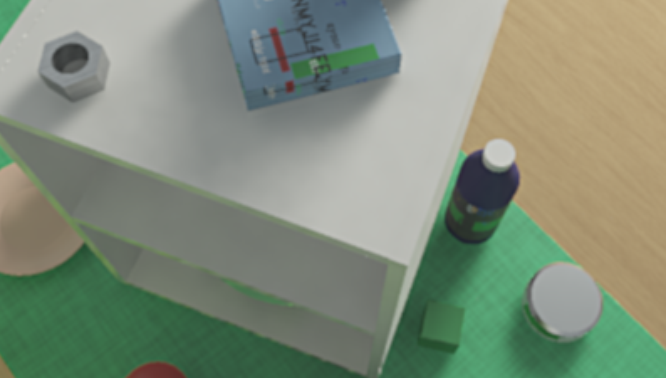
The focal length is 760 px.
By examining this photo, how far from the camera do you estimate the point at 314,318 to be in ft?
2.829

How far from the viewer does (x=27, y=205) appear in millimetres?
928

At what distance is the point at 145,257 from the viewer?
89.2cm

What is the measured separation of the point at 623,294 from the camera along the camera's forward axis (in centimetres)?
165.5

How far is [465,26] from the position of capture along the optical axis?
1.770 ft

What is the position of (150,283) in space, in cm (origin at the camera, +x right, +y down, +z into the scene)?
(-20.8, 10.7, 88.0)

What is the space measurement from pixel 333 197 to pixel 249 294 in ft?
1.280

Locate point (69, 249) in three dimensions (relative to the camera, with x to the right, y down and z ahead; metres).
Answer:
(-0.305, 0.070, 0.896)

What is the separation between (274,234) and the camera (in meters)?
0.690

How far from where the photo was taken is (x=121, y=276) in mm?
863

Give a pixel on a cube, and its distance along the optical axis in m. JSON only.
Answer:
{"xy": [442, 326], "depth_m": 0.827}

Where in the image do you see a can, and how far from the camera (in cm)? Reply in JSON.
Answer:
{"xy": [562, 301], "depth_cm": 84.5}

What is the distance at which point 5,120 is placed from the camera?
0.517 metres

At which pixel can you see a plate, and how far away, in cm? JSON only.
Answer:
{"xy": [17, 225], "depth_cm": 91.8}
